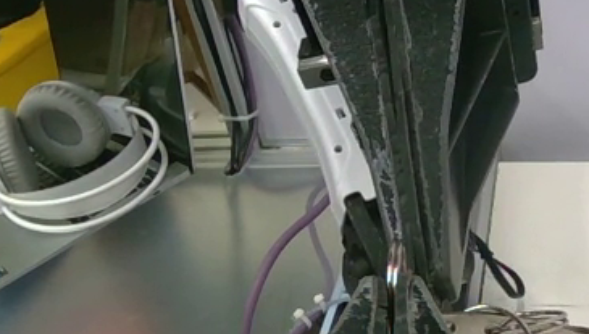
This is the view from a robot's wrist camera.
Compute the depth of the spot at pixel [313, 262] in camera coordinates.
About 66.0 cm from the camera.
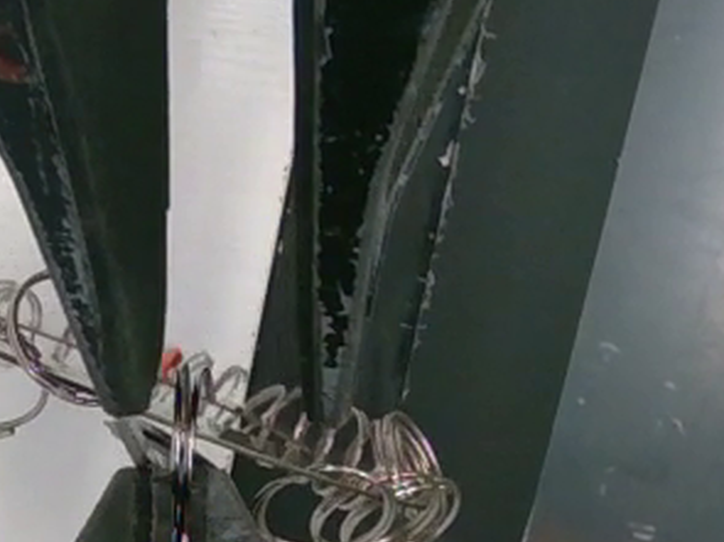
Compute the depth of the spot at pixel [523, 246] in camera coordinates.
About 43.3 cm from the camera.
